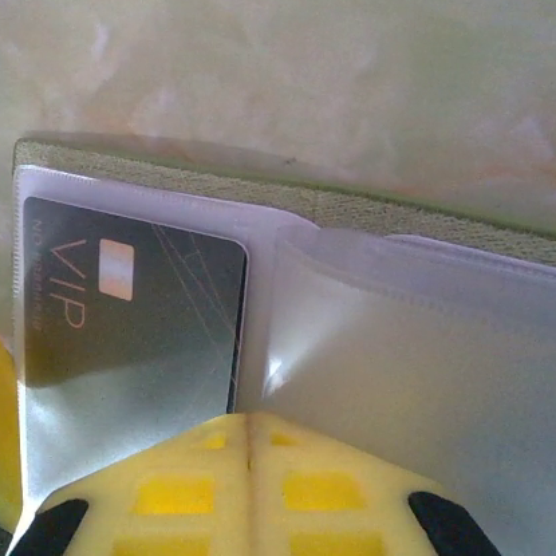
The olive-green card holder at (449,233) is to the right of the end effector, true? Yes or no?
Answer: yes
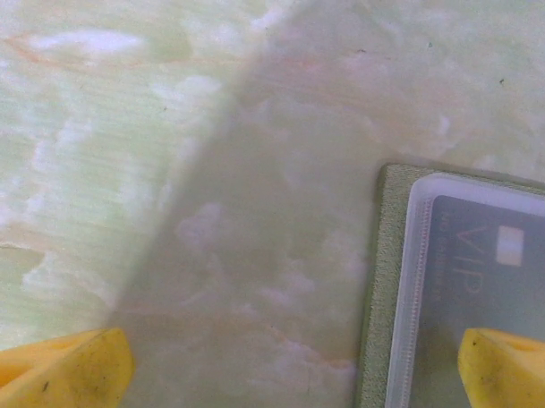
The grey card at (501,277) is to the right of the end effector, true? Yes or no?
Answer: yes
